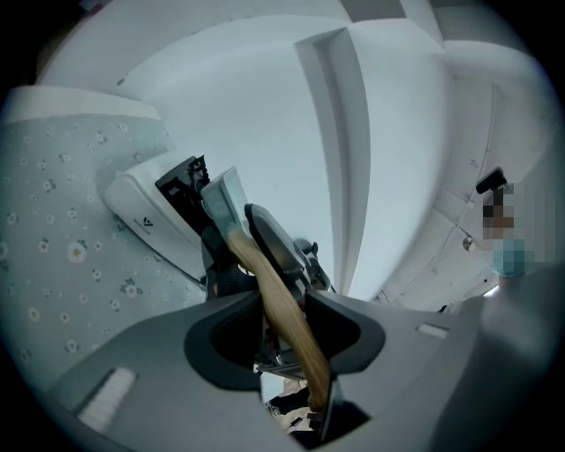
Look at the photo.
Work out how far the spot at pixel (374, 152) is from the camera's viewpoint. 484 mm or so.
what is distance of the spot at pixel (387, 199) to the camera It's about 712 mm away.
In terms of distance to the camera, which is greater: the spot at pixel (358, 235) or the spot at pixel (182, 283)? The spot at pixel (358, 235) is deeper.
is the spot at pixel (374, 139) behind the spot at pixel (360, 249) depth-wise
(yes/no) no
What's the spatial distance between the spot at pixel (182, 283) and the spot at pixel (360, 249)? Just about 1076 mm.
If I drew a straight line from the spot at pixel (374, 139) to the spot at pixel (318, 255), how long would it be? I get 866 mm.
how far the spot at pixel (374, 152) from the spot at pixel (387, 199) Just about 375 mm.
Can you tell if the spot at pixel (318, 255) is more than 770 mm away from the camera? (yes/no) yes
